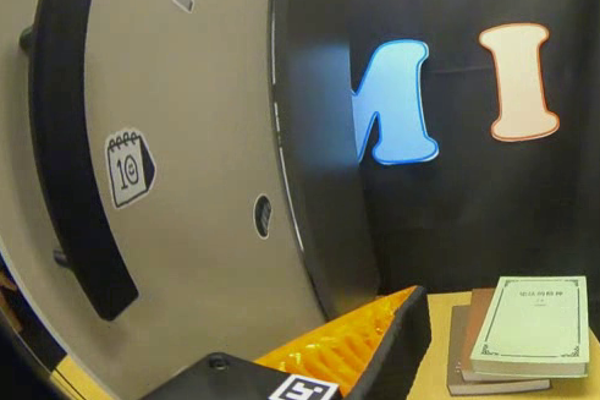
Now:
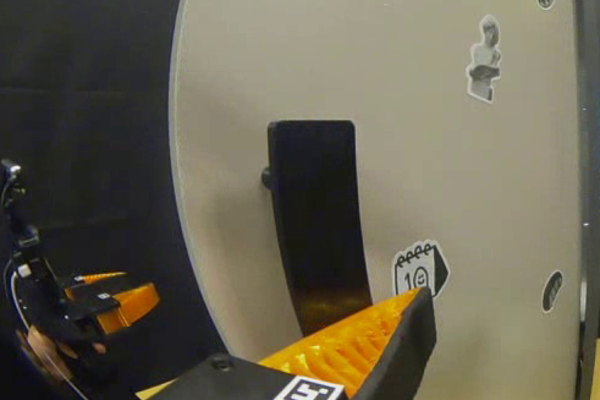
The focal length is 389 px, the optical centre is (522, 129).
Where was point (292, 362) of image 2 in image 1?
on the gripper
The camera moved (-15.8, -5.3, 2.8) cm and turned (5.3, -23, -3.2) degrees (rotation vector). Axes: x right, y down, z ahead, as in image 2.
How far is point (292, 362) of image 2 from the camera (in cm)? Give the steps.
In image 1: it moves with the camera, so can't triangulate
Depth ≈ 7.7 cm
